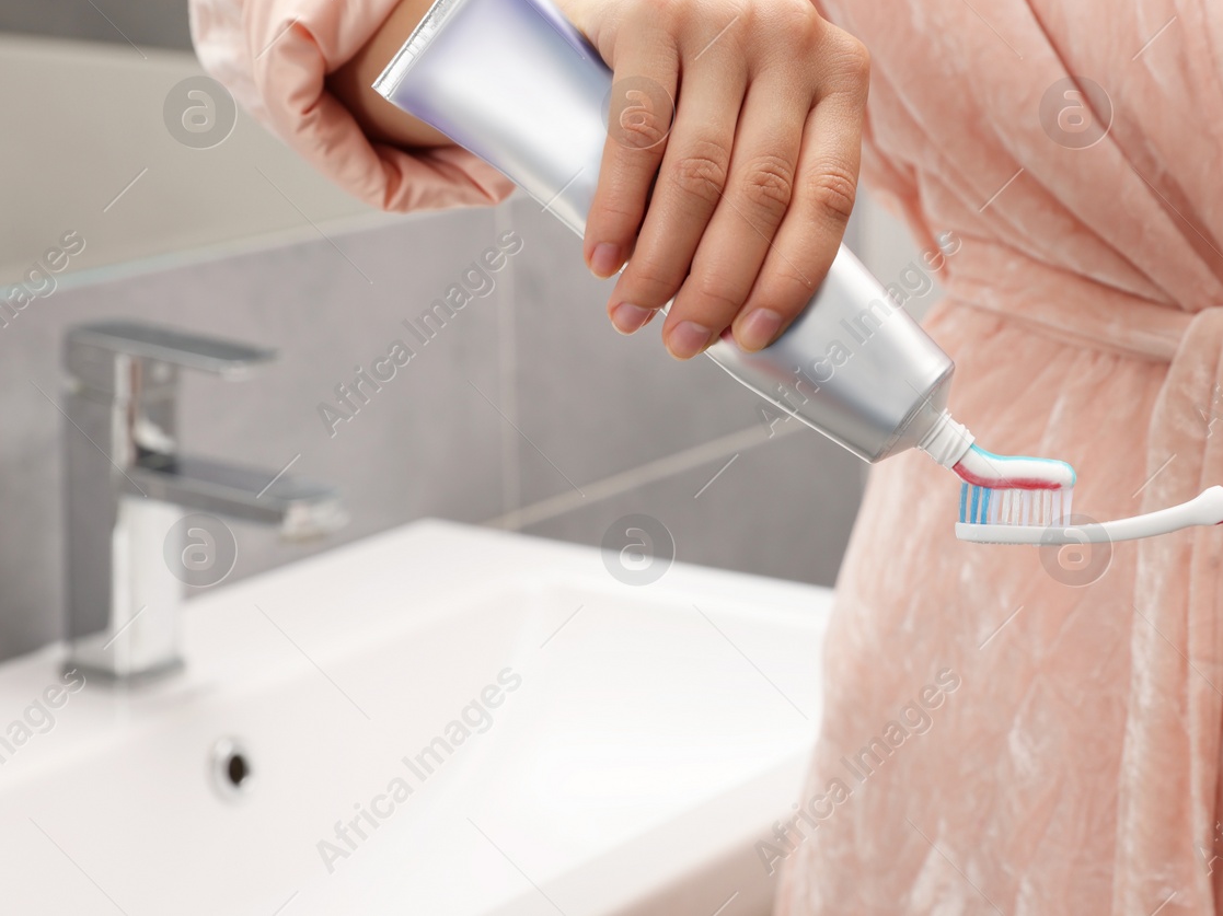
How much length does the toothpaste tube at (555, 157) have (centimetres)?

close to 15.8 cm

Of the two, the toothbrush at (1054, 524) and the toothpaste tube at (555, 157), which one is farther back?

The toothbrush.

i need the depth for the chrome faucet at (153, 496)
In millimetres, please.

That's 932 mm.

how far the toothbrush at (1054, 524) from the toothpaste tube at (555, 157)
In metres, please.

About 0.177 m.

